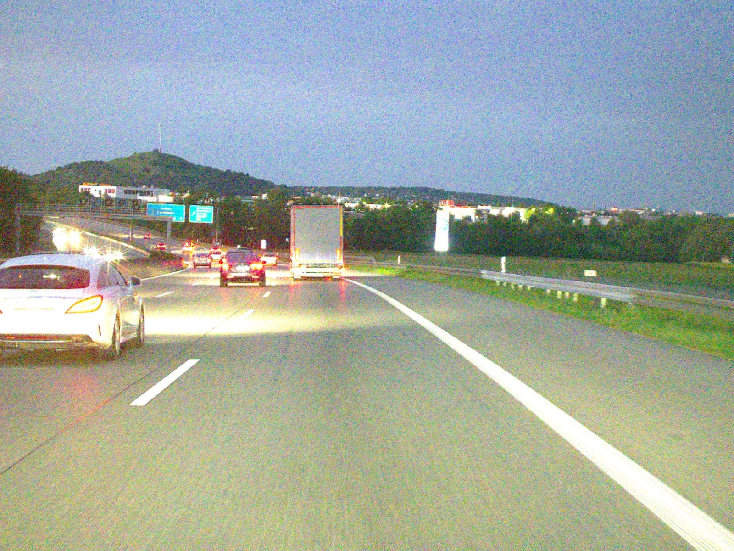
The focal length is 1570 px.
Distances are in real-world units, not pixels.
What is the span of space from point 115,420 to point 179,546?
5951 mm

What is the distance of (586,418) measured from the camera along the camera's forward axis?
14270mm

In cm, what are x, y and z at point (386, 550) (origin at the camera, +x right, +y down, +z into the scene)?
(10, 138, 794)

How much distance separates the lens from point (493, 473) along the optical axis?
10649mm

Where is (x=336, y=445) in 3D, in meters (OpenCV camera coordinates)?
(-0.24, 1.30, 12.18)

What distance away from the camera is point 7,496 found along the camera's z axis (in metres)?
9.58

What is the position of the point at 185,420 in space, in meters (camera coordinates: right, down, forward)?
(-1.60, 1.26, 13.81)

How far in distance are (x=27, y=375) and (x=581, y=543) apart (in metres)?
11.4

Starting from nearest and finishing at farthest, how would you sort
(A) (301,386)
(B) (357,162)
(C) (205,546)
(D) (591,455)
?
(C) (205,546)
(D) (591,455)
(A) (301,386)
(B) (357,162)

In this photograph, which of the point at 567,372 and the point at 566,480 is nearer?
the point at 566,480

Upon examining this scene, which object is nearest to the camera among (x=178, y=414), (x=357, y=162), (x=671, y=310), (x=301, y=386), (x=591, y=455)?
(x=591, y=455)

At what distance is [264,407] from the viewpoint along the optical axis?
14996 mm

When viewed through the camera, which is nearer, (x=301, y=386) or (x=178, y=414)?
(x=178, y=414)

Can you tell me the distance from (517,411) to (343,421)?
1810mm

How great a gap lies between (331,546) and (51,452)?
4.15 meters

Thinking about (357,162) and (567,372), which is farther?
(357,162)

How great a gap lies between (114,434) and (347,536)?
4757mm

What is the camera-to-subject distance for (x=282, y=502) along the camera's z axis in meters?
9.45

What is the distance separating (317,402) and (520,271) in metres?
37.6

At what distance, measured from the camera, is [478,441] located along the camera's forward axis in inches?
493

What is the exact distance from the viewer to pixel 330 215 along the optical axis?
3070 inches

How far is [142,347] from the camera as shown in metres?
22.9

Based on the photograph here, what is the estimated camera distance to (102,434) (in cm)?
1275
